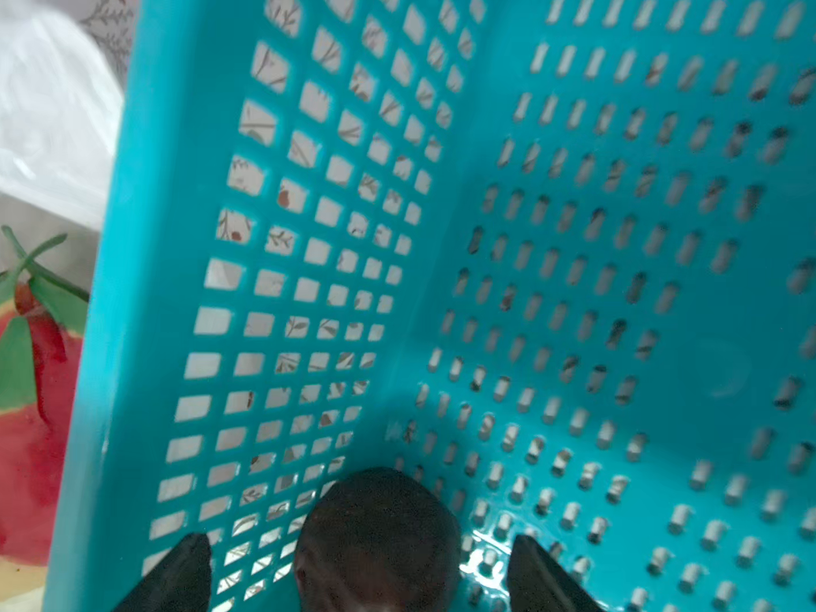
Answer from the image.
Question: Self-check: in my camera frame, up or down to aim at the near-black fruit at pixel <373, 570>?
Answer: Down

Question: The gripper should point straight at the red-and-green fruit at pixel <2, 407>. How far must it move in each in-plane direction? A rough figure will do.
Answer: 0.13 m left, then 0.00 m up

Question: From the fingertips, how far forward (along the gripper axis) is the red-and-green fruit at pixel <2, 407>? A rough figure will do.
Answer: 0.06 m

